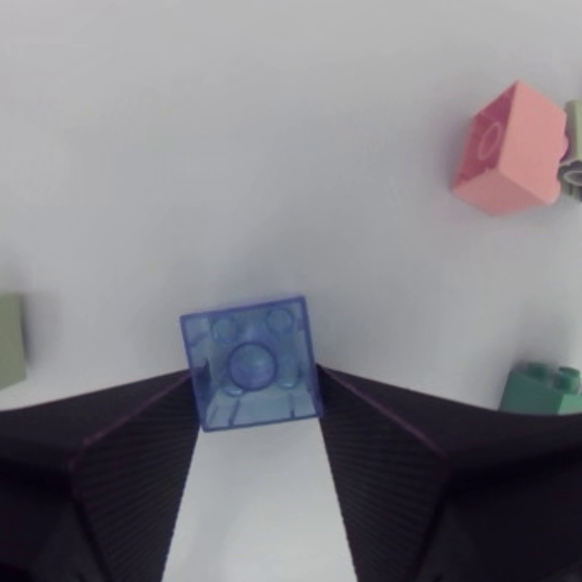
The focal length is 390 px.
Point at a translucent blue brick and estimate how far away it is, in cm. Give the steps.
Pixel: (249, 342)
Opposite edges: (194, 374), (312, 356)
Span in pixels = √((312 − 194)² + (374 − 356)²) = 119 px
Real span ≈ 3.8 cm
Distance from the camera = focal length × real span / span in pixels = 390 × 3.8 / 119 = 12.5 cm
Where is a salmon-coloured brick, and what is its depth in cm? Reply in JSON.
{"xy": [515, 144], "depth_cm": 8.1}
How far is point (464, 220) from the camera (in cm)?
11.2
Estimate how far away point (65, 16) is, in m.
0.118
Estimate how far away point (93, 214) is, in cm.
11.8
